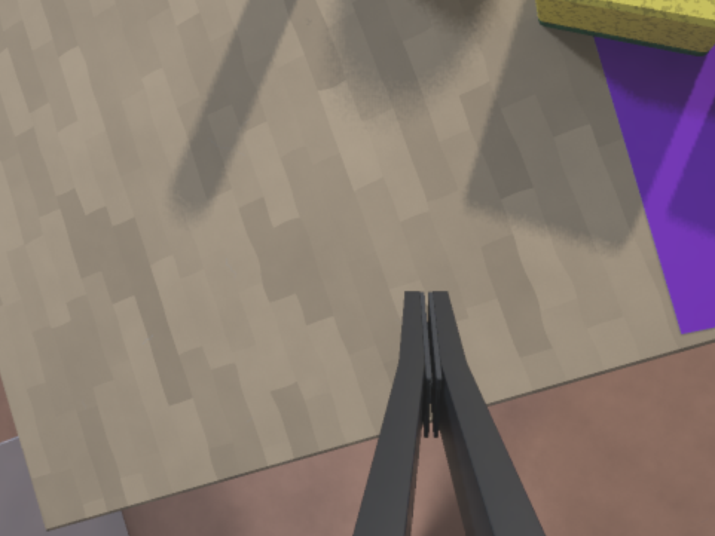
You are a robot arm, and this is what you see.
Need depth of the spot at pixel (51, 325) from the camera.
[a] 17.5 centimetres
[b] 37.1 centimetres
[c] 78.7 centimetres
b
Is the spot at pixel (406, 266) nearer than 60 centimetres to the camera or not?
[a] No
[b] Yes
b
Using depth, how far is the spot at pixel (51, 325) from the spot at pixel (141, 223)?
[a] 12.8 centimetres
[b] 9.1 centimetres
b
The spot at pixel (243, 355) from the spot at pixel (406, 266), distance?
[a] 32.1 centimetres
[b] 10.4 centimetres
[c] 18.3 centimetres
b
